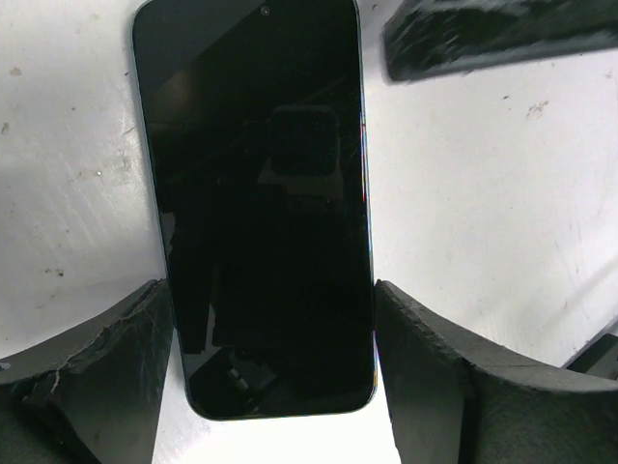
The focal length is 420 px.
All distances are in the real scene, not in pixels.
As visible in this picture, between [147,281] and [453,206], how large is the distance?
146 millimetres

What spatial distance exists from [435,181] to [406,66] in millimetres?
107

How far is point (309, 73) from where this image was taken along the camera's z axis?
14.7cm

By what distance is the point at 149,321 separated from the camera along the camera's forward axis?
112mm

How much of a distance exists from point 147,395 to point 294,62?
0.379 ft

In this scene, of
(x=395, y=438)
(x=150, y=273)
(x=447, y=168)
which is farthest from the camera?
(x=447, y=168)

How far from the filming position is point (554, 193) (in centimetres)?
24.5

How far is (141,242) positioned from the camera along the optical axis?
0.469ft

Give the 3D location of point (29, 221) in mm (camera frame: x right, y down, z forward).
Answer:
(-88, -3, 125)

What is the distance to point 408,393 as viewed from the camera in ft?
0.357

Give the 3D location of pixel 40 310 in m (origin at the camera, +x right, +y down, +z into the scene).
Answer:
(-0.089, 0.026, 0.131)

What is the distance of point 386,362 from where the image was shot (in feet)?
0.430

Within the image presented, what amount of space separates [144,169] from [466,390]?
11.6 cm

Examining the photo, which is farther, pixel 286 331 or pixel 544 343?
pixel 544 343

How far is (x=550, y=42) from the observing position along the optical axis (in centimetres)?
9.3

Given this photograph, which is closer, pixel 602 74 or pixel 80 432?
pixel 80 432

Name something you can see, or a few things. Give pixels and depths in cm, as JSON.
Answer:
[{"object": "black teal-edged phone", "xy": [260, 193], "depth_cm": 15.1}]

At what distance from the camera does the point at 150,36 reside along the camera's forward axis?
131 mm
